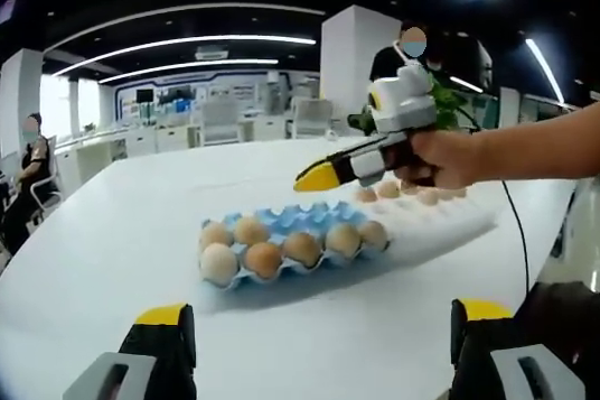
Prompt: How far are the egg tray at (315, 221) and the brown egg at (262, 258) from each other?
(1) 12.8 centimetres
(2) 7.7 centimetres
Response: 1

Prompt: The brown egg at (262, 258) — how wide is it in reality?
(1) 1.6 centimetres
(2) 3.7 centimetres
(3) 5.6 centimetres
(4) 2.4 centimetres
Response: 2

Prompt: What's the range from the camera to the egg tray at (315, 221)?
(1) 34.4 centimetres
(2) 156.1 centimetres
(3) 73.3 centimetres
Response: 1

Prompt: Say the depth of the brown egg at (262, 258).
(1) 47.7 centimetres
(2) 22.9 centimetres
(3) 11.0 centimetres
(4) 5.3 centimetres
Response: 2

